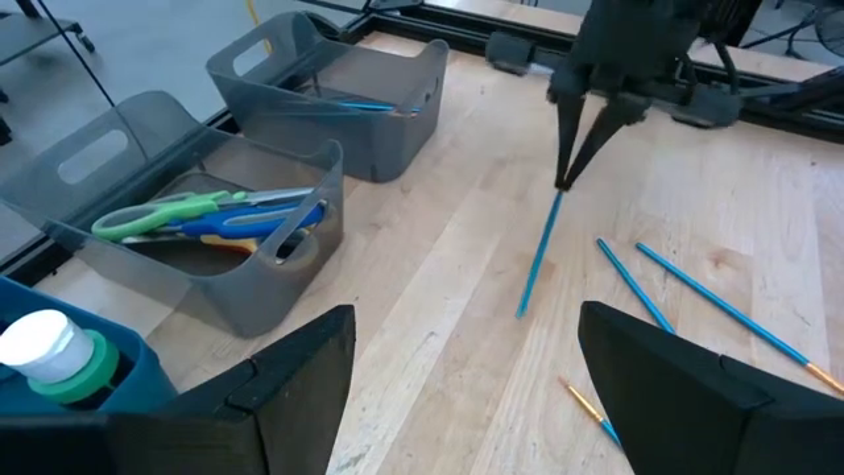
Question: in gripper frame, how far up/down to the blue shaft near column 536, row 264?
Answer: Down by 7.5 cm

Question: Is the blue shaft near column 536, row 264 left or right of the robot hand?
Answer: Right

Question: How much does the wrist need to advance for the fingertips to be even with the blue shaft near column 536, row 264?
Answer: 21.1 cm

